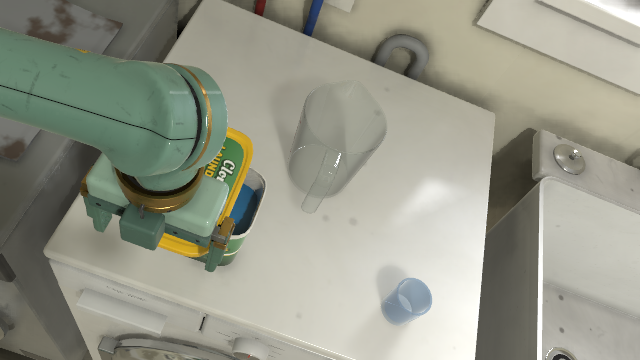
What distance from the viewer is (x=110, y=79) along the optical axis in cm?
33.3

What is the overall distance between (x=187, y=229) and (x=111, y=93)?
151 millimetres

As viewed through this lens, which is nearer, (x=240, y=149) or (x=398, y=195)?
(x=240, y=149)

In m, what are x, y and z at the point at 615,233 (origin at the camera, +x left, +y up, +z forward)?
(-0.585, -0.106, 1.012)

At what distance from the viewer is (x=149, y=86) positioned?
327mm

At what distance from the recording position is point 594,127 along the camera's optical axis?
101.0 cm

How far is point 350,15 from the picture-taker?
37.22 inches

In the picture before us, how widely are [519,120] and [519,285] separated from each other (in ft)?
1.17

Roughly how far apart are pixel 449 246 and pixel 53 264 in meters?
0.57

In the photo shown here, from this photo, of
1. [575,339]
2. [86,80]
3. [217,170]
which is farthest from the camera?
[575,339]

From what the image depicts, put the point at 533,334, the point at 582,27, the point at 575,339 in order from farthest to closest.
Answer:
the point at 575,339
the point at 582,27
the point at 533,334

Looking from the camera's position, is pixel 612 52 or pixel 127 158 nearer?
pixel 127 158

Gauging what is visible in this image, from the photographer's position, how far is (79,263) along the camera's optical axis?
2.118 ft

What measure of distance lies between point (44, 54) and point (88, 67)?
30 mm

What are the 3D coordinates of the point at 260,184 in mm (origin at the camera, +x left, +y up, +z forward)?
(76, -6, 655)

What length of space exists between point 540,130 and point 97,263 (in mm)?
822

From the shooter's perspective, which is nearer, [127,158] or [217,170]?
[127,158]

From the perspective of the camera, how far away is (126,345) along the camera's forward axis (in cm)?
87.9

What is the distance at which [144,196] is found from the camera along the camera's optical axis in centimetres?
39.2

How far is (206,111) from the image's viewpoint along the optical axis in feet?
1.14

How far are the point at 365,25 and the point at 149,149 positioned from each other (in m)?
0.70

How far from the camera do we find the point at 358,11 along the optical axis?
93.4cm

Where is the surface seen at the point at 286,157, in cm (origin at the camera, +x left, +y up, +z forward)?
(5.3, 3.6, 81.2)
